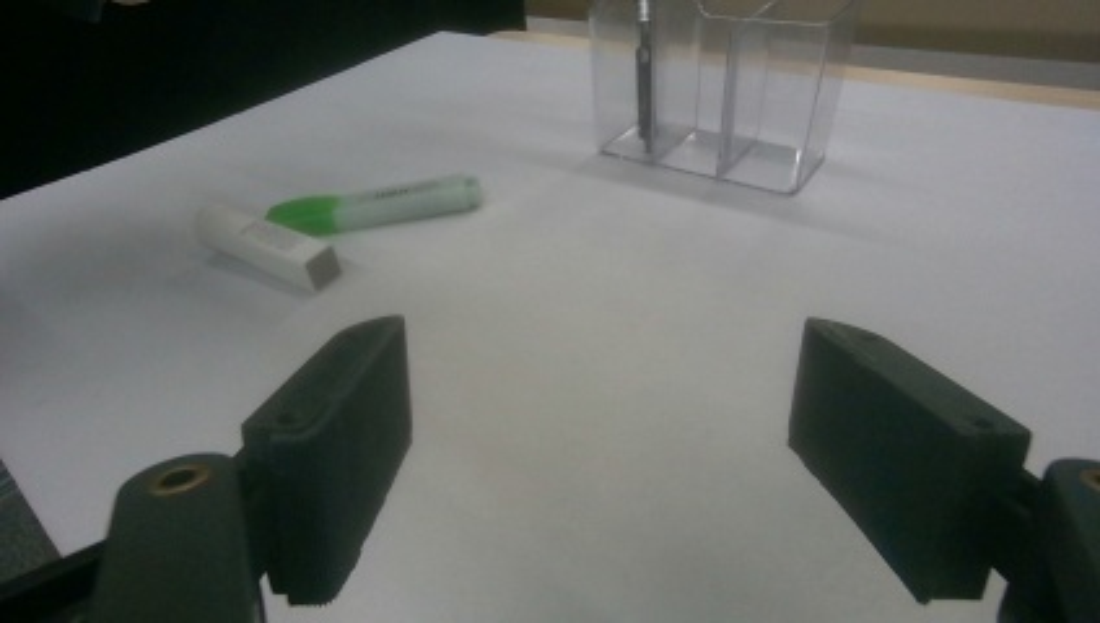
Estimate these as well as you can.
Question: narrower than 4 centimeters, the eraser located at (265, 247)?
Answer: yep

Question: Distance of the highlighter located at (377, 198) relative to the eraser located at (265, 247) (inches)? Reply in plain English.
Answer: The distance of the eraser located at (265, 247) from the highlighter located at (377, 198) is about 3 inches.

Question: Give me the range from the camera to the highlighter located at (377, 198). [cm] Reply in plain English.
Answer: The highlighter located at (377, 198) is at a depth of 32 centimeters.

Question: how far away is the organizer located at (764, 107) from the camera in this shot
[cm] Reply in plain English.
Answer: Seen from the camera, the organizer located at (764, 107) lies at a depth of 28 centimeters.

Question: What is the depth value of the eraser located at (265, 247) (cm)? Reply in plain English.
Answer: The z-distance from the camera to the eraser located at (265, 247) is 28 centimeters.

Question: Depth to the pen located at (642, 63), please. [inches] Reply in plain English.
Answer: The range from the camera to the pen located at (642, 63) is 12 inches.

